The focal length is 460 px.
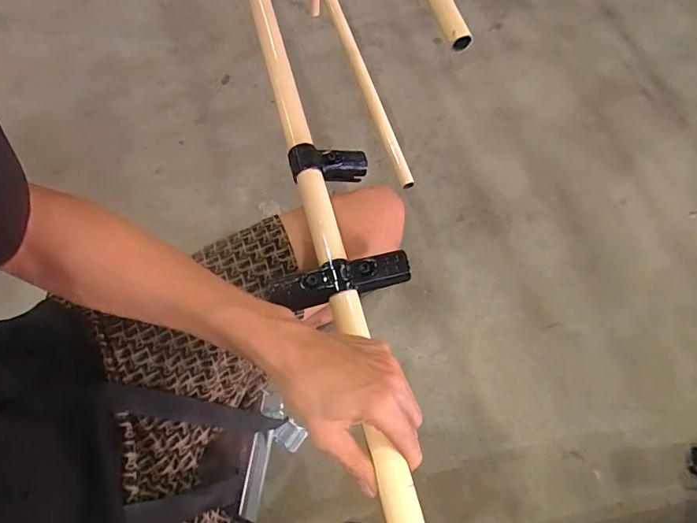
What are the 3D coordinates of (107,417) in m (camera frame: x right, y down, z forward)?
(-0.204, 0.131, 0.383)

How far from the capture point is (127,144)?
1.063 meters

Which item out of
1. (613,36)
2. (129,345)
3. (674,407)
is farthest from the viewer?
(613,36)

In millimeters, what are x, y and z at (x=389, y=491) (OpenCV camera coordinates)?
(31, 175, 353)

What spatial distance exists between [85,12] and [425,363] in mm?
1138

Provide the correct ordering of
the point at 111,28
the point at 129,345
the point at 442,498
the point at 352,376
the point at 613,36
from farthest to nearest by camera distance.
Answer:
the point at 613,36
the point at 111,28
the point at 442,498
the point at 129,345
the point at 352,376

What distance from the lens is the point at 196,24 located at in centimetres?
113.7

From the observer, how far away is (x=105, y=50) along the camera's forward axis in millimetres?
1067

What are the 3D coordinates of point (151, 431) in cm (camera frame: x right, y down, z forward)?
(-18.2, 15.7, 42.0)

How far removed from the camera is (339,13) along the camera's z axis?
1005 mm

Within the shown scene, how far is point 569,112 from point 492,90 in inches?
7.63

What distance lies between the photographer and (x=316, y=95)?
1.113 meters

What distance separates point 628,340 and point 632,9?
3.141 ft

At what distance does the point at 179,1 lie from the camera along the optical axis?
1123mm

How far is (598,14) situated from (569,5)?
0.274 ft

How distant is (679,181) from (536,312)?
0.481 metres

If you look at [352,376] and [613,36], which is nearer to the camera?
[352,376]

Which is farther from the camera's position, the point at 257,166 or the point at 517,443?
the point at 257,166

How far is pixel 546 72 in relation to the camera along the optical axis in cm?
119.8

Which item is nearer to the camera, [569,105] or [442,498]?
[442,498]

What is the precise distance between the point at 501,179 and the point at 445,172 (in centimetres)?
12.9

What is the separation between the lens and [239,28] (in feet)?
3.818

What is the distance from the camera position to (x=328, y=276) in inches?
16.47
